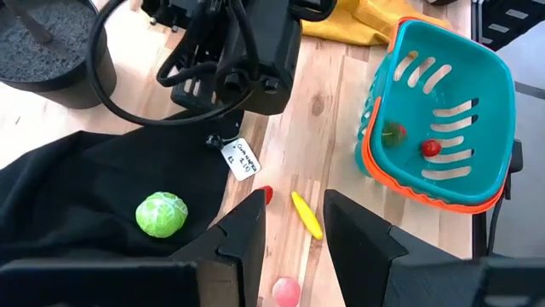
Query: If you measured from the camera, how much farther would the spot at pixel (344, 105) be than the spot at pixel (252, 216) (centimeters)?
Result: Around 33.3 centimetres, I think.
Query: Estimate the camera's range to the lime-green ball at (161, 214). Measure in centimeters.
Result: 28.9 centimetres.
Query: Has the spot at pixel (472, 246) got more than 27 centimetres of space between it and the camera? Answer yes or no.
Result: yes
